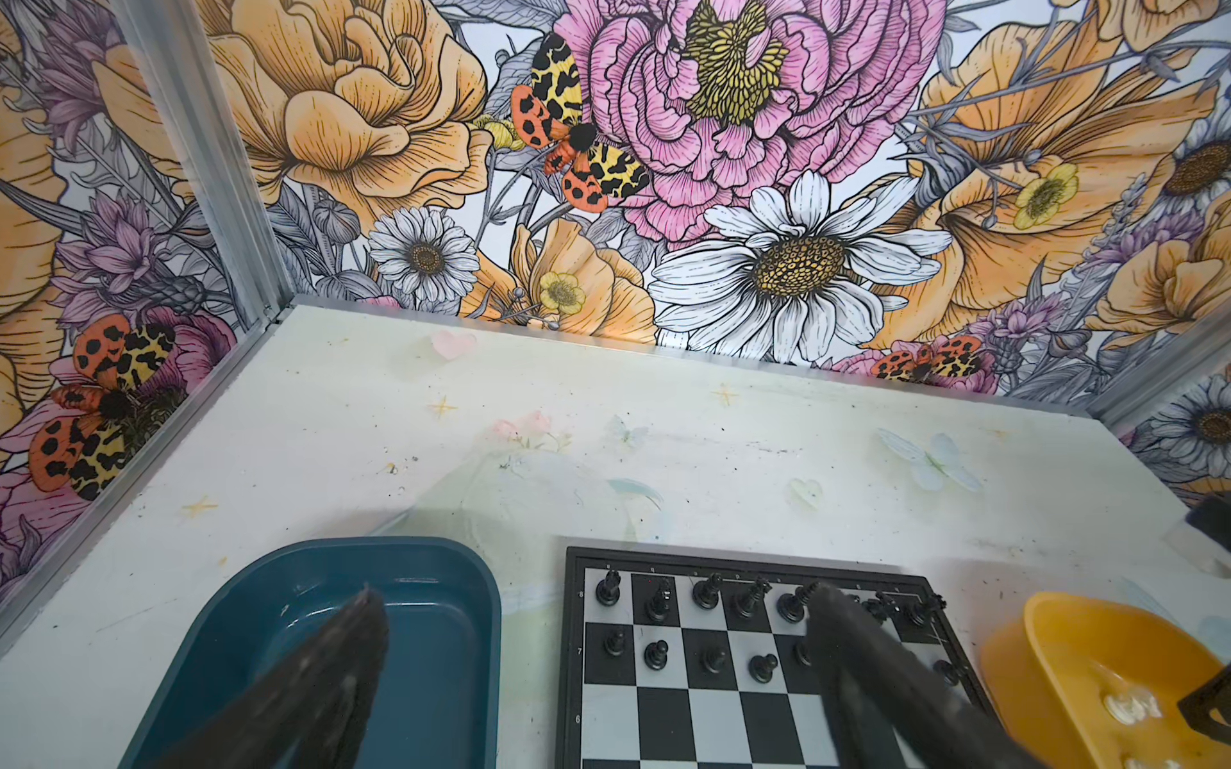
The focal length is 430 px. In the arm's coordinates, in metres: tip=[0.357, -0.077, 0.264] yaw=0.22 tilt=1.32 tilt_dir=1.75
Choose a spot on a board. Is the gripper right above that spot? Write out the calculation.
Board: pixel (668, 719)
Where the gripper would land: below the picture
Offset right in the picture ≈ 0.007 m
Offset up in the picture ≈ -0.021 m, after correcting for the viewing angle (in raw pixels, the point is above the landing spot)
Picture right, in the arm's axes = (cos(yaw), sin(yaw)) = (cos(0.22), sin(0.22)) = (0.976, 0.218)
Picture up, in the arm's axes = (-sin(yaw), cos(yaw)) = (-0.218, 0.976)
Move = offset right · picture right + offset up · picture up = 0.007 · (0.976, 0.218) + (-0.021) · (-0.218, 0.976) = (0.011, -0.019) m
Goal = tip + move = (0.357, -0.077) + (0.011, -0.019) = (0.368, -0.096) m
Distance to move = √(0.011² + (-0.019)²) = 0.022 m
Lined up (within 0.02 m)? 0.022 ≥ 0.02, so no
